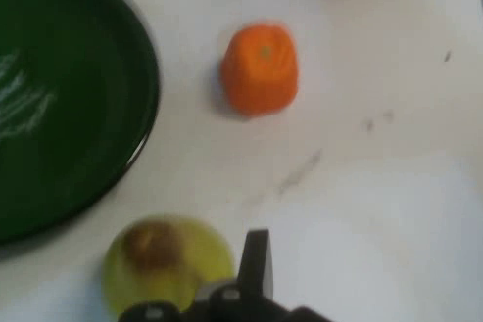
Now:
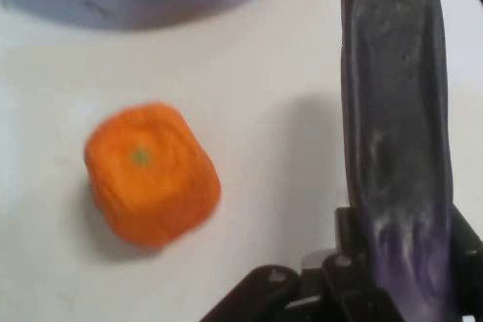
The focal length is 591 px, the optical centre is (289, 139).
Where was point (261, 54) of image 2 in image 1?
[340, 23]
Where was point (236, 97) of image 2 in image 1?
[318, 44]
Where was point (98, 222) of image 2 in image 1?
[217, 89]
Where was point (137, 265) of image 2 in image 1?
[235, 121]
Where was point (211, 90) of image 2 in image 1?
[303, 35]
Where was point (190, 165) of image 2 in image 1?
[291, 68]
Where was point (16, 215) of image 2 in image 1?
[170, 69]
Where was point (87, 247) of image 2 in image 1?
[208, 101]
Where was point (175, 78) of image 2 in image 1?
[283, 21]
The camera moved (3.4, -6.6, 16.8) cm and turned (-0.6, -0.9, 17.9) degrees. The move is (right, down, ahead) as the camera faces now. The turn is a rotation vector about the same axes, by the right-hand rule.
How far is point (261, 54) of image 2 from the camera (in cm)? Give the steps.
Match in image 1: (340, 23)
Lens distortion: small
Without the rotation = (340, 23) rotated by (0.6, 0.9, -17.9) degrees = (310, 5)
Disparity in x = 310 − 261 = 49 px
Pixels from centre = 310 − 289 = 21 px
Depth = (focal length × move right − pixels from centre × move ahead) ÷ disparity = (591 × 3.4 − 21 × 16.8) ÷ 49 = (2009.4 − 352.8) ÷ 49 = 1656.6 ÷ 49 = 33.8 cm
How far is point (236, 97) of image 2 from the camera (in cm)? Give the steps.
Match in image 1: (318, 44)
Lens distortion: small
Without the rotation = (318, 44) rotated by (0.6, 0.9, -17.9) degrees = (296, 32)
Disparity in y = 32 − 97 = -65 px
Pixels from centre = 32 − 139 = -107 px
Depth = (focal length × move down − pixels from centre × move ahead) ÷ disparity = (591 × (-6.6) − (-107) × 16.8) ÷ (-65) = (-3900.6 − (-1797.6)) ÷ (-65) = -2103 ÷ (-65) = 32.4 cm
